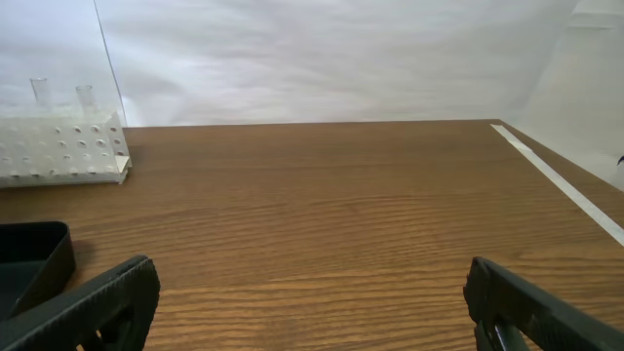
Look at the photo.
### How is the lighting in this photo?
The scene is lit evenly enough to see the table clearly, without harsh shadows.

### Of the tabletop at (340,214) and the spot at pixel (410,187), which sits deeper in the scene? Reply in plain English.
Of the two, the tabletop at (340,214) and the spot at pixel (410,187), the farther is the spot at pixel (410,187).

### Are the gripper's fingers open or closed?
Open

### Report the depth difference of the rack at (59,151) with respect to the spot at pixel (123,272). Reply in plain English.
Subtracting the depth of the spot at pixel (123,272) from that of the rack at (59,151) gives 31.1cm.

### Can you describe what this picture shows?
Two dark gripper fingers reach over a mostly bare brown wood-grain table, with a white perforated rack holding clear tubes and a black container at the left, and white sheeting behind.

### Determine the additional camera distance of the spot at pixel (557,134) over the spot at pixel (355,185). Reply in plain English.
The additional distance from the camera to the spot at pixel (557,134), beyond the spot at pixel (355,185), is 21.9cm.

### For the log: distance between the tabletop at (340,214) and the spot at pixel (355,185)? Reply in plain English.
From the tabletop at (340,214) to the spot at pixel (355,185) it is 7.2cm.

